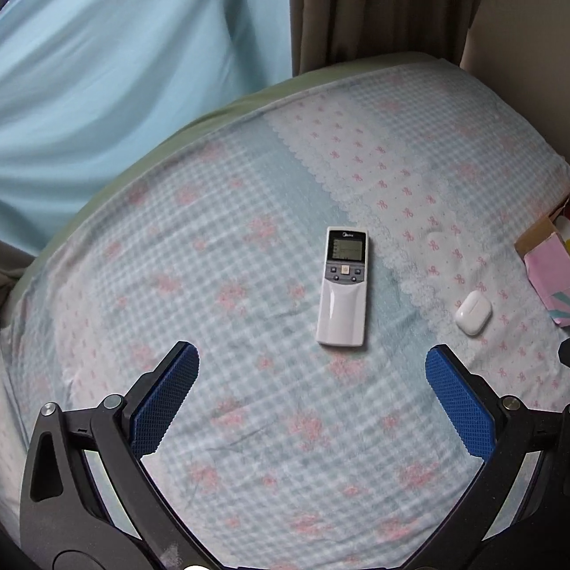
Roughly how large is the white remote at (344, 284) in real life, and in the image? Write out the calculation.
Real size ~ 15.2 cm
Edges: (339, 346), (349, 228)
Apparent size = sqrt((349 - 339)**2 + (346 - 228)**2) = 118 px
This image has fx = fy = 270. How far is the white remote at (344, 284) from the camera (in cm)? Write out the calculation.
Depth = focal length * real size / apparent size = 270 * 15.2 / 118 = 34.8 cm
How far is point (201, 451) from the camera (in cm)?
27.7
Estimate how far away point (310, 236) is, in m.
0.371
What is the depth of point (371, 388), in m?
0.300
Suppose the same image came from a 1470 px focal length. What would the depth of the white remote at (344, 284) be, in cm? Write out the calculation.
Depth = focal length * real size / apparent size = 1470 * 15.2 / 118 = 189.4 cm
